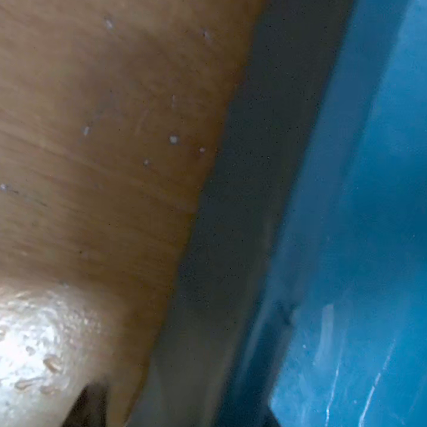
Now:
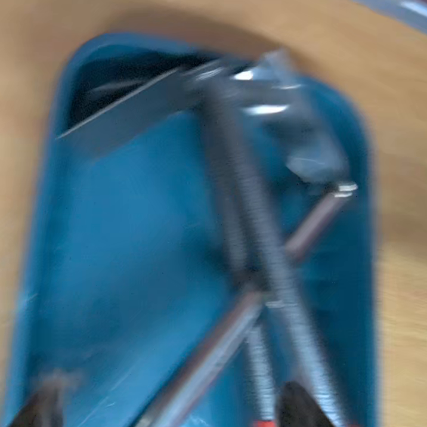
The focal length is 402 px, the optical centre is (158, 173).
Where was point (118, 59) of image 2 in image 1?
out of view
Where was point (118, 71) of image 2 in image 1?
out of view
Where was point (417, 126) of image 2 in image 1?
out of view
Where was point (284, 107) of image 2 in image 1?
out of view
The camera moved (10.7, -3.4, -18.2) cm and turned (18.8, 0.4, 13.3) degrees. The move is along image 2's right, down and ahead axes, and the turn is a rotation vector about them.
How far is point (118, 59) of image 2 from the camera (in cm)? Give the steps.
Match in image 1: out of view, so can't triangulate
Depth ≈ 28.9 cm
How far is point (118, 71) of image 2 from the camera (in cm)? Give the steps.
Match in image 1: out of view, so can't triangulate
Depth ≈ 29.7 cm
